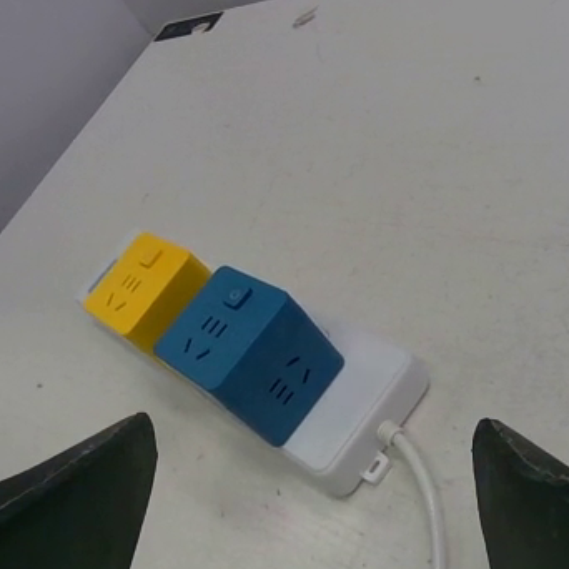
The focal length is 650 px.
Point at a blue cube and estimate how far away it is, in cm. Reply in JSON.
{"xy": [245, 343], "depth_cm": 29.6}
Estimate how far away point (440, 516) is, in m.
0.301
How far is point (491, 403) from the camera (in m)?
0.325
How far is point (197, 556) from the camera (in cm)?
35.7
